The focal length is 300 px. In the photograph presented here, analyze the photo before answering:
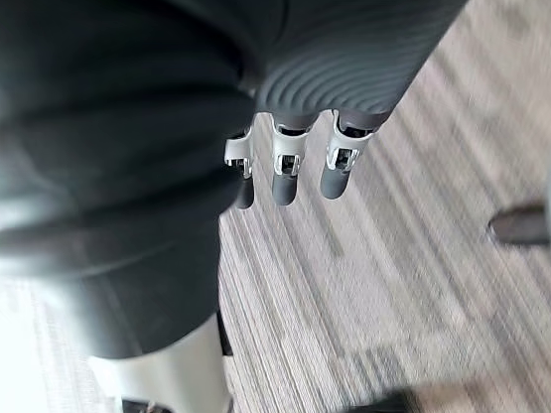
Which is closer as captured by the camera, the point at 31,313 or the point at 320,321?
the point at 320,321

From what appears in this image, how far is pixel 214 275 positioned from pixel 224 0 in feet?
0.184

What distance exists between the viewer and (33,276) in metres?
0.054

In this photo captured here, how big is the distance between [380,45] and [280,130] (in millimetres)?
78

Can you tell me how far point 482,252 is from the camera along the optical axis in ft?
1.732

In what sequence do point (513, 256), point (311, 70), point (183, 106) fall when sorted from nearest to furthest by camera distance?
point (183, 106) < point (311, 70) < point (513, 256)

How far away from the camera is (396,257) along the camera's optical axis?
1.865 feet

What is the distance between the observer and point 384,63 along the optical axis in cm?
8.0

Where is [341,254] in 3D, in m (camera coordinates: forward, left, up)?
(0.603, -0.131, -0.097)

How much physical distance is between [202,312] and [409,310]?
22.47 inches

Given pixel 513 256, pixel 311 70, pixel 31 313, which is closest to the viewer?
pixel 311 70

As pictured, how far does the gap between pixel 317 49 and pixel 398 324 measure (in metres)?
0.585

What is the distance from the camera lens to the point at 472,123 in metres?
0.553

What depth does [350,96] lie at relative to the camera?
0.090m

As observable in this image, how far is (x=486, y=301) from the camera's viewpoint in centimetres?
51.5

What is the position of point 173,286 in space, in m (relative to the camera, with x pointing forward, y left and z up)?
(0.063, 0.022, -0.017)

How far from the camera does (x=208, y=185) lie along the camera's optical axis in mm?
64

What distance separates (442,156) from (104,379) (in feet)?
2.031

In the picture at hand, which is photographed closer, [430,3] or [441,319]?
[430,3]

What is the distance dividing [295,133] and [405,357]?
21.53 inches

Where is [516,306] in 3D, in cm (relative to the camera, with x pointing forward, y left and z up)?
(50.0, -39.6, -16.5)

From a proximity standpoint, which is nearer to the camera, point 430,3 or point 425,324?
point 430,3

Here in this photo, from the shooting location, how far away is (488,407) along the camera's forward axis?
0.490m
